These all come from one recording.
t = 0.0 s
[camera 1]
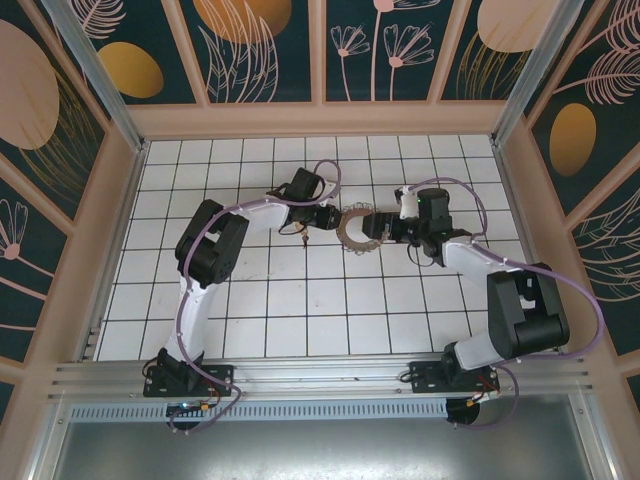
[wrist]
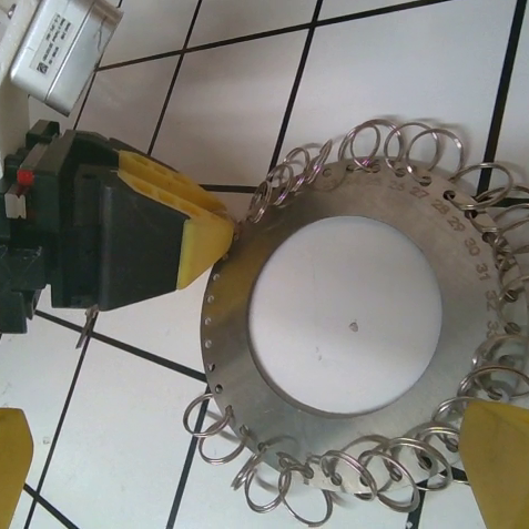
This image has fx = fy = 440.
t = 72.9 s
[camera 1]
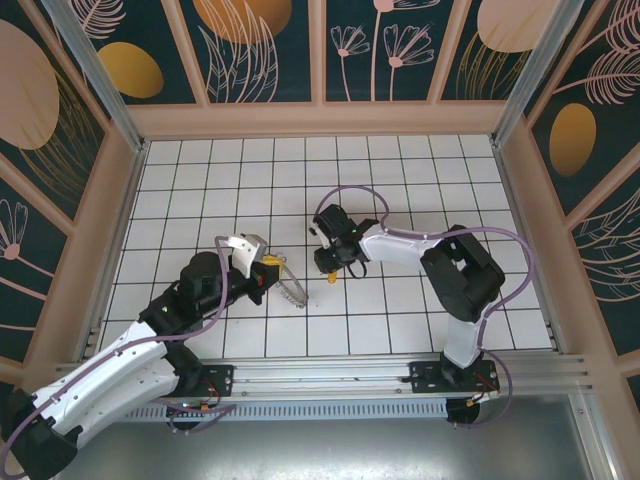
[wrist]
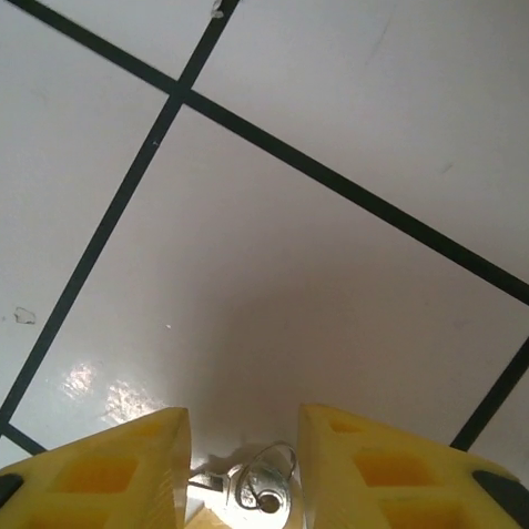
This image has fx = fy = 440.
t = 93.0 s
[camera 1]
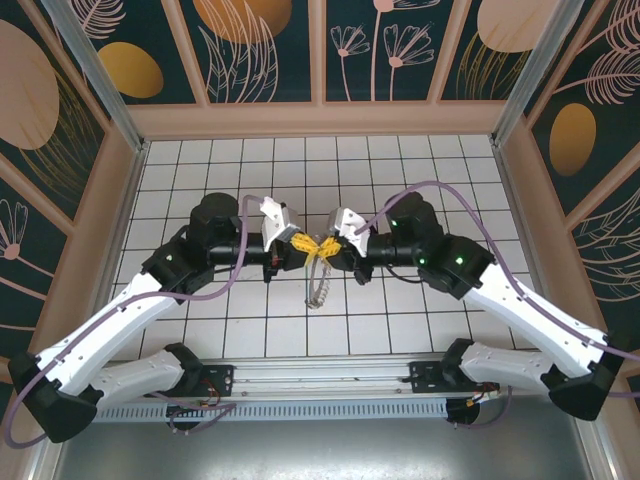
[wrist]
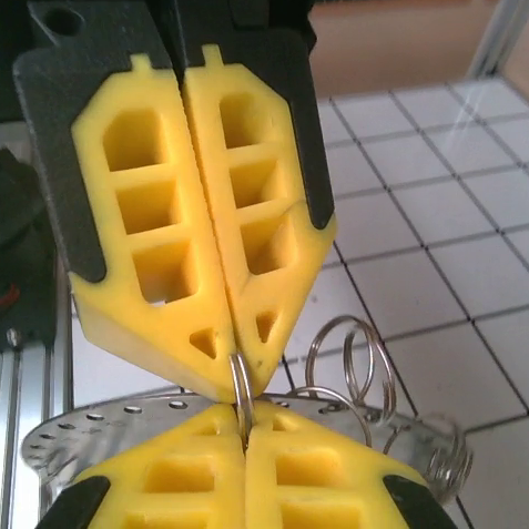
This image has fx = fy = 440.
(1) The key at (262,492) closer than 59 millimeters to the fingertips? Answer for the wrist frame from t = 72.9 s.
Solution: Yes.
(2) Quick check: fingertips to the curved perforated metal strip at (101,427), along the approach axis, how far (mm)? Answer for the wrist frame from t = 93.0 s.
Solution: About 25 millimeters.
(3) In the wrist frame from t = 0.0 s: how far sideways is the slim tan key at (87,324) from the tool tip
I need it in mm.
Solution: Left by 95 millimeters.
